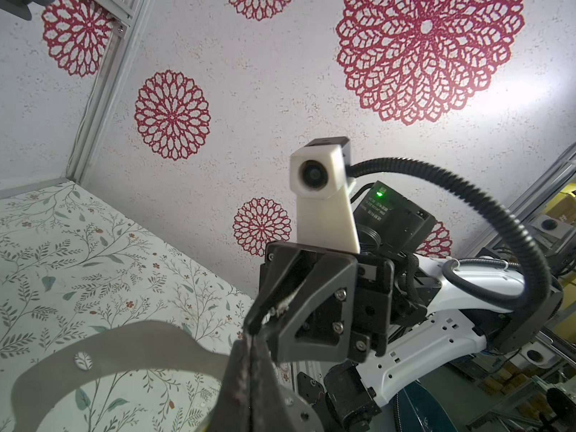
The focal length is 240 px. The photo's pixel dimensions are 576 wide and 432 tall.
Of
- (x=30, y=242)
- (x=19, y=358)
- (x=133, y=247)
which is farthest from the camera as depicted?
(x=133, y=247)

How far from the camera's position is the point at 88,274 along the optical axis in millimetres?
403

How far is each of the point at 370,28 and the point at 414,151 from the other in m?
0.29

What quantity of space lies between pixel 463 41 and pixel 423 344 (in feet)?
1.99

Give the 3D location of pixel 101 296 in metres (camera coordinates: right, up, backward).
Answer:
(-0.337, -0.137, -0.389)

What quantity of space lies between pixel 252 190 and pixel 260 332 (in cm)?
55.8

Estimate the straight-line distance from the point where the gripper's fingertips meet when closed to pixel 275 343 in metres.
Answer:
0.04

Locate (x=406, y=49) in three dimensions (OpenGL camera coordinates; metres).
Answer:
(0.263, 0.356, -0.603)

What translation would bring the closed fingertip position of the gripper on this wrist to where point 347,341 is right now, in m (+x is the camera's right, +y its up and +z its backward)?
(0.056, -0.031, -0.084)

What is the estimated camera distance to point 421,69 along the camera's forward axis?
0.62 meters

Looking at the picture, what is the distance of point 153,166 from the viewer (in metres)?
0.63

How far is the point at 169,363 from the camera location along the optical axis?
388mm

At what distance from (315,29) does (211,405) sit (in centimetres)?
74.5

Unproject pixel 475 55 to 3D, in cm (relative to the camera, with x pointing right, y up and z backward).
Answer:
(40.9, 33.5, -61.8)

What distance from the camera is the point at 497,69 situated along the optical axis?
63.1cm

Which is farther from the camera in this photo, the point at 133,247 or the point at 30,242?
the point at 133,247

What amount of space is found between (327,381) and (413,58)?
2.217ft

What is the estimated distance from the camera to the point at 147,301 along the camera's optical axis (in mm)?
448

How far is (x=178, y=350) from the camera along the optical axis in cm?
41.8

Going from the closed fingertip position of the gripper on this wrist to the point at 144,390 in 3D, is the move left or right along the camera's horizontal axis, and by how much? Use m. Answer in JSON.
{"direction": "left", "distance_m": 0.198}

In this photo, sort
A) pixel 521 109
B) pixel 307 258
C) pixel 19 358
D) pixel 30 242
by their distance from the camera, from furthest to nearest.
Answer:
pixel 521 109 > pixel 30 242 > pixel 19 358 > pixel 307 258

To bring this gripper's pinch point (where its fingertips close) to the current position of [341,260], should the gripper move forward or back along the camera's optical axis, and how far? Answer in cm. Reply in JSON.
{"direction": "forward", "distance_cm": 8.0}

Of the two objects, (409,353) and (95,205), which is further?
(95,205)

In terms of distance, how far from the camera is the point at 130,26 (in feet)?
1.70

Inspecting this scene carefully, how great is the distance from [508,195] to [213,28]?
83.5 cm

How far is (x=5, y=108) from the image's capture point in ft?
1.20

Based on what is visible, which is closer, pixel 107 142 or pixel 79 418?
pixel 79 418
